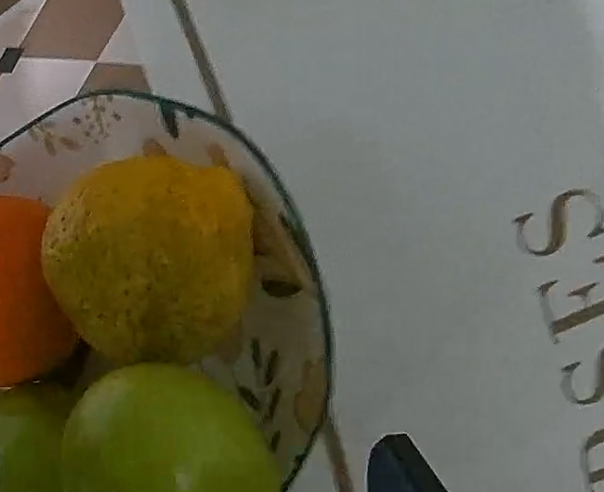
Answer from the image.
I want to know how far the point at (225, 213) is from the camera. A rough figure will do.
6 in.

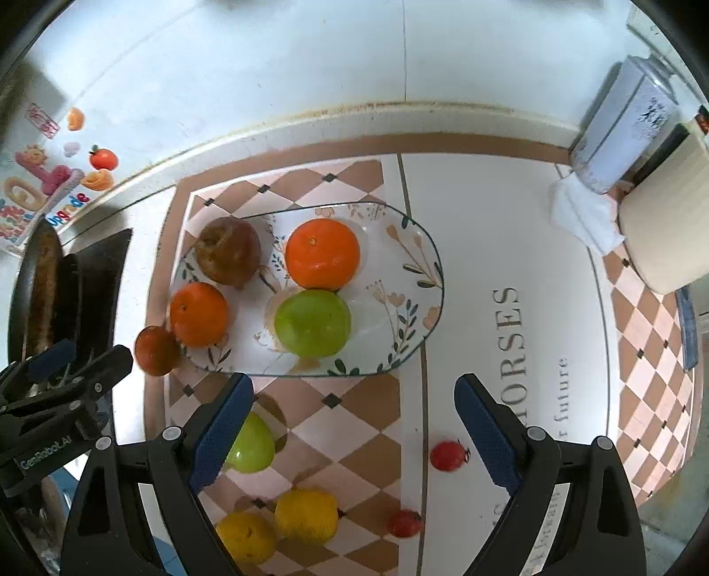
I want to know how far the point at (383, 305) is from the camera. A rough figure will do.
10 in.

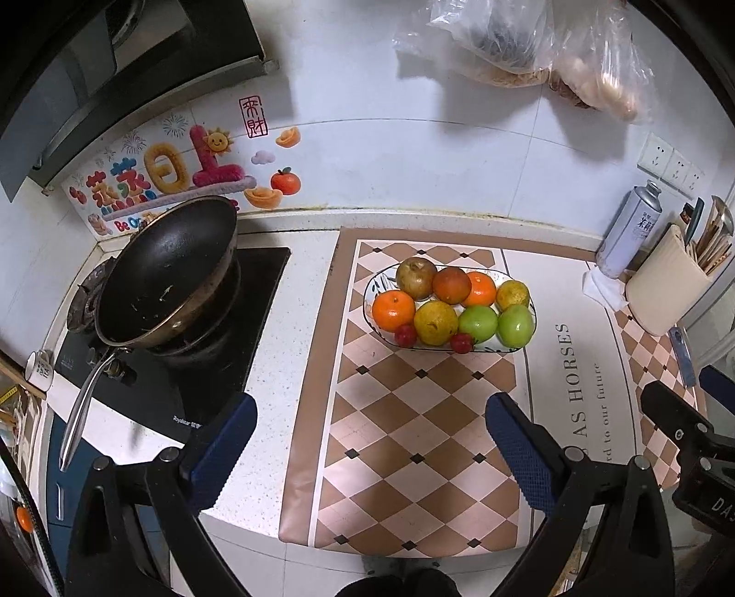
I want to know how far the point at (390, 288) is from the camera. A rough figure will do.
18 in.

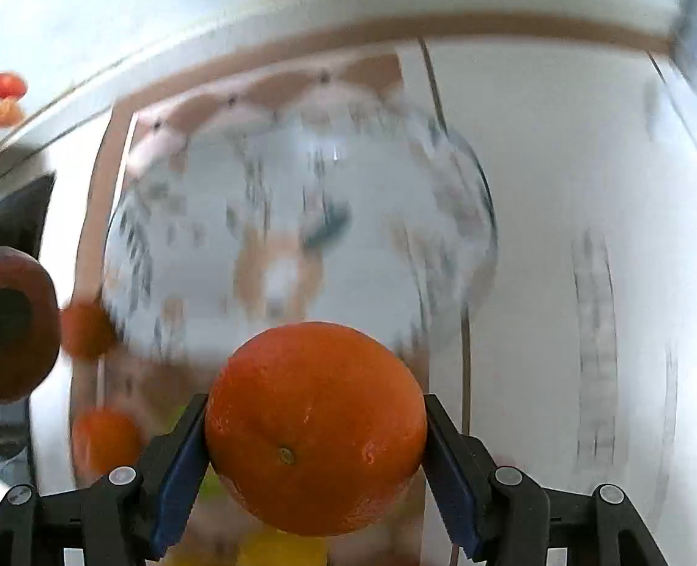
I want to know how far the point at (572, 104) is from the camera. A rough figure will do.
9 in.

